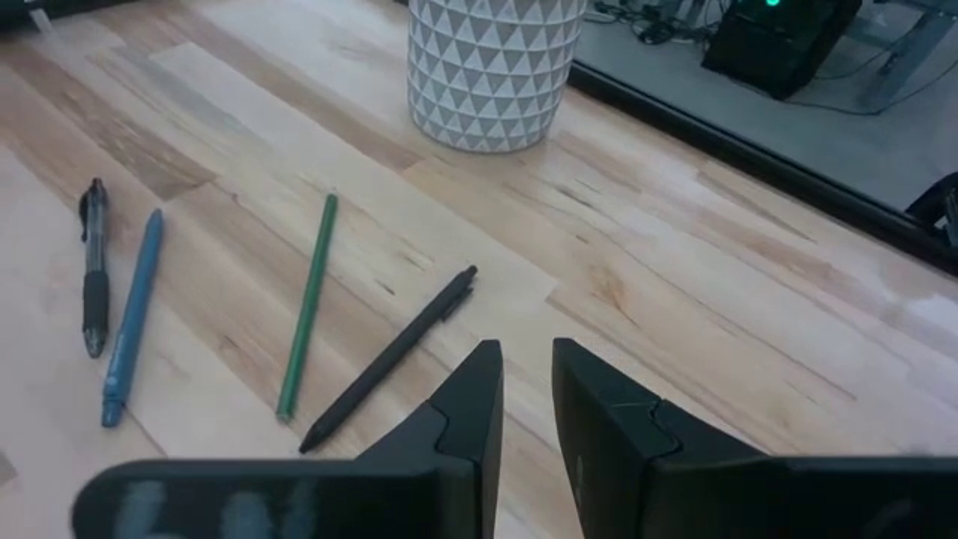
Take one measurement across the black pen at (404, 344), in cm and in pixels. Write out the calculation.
Real size ≈ 14.3 cm
Opposite edges: (300, 451), (477, 270)
Size in the image = sqrt((477 - 300)^2 + (451 - 270)^2) = 253 px
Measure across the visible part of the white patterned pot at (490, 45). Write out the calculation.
Real size ≈ 12.4 cm
Opposite edges: (407, 76), (566, 76)
Size in the image = 566 - 407 = 159 px
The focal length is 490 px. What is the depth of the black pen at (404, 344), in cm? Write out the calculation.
Distance from the camera = focal length * real size / size in the image = 490 * 14.3 / 253 = 27.7 cm
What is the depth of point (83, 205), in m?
0.305
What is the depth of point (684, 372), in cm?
28.9
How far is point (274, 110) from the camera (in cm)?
40.9
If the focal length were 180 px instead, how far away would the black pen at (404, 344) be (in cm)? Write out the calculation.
Distance from the camera = focal length * real size / size in the image = 180 * 14.3 / 253 = 10.2 cm
